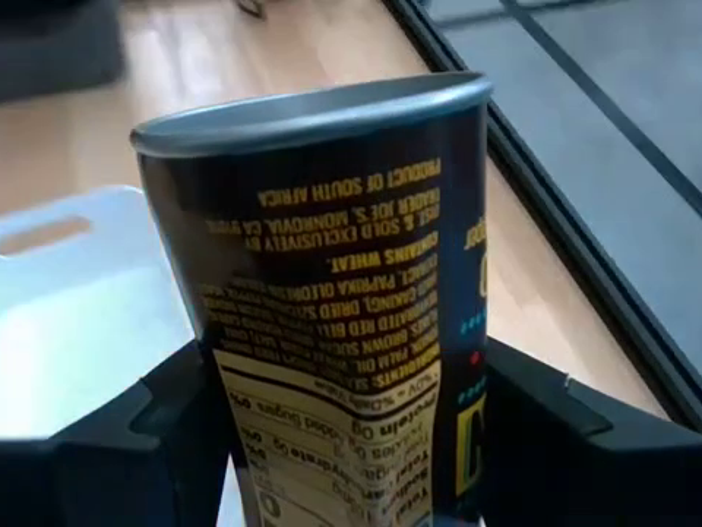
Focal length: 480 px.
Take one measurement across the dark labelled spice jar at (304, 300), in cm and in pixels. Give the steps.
Actual size ≈ 4.2 cm
Edges: (183, 300), (484, 300)
Size in pixels = 484 - 183 = 301 px
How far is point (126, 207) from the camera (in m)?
0.30
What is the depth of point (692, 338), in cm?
123.7
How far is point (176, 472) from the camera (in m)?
0.06
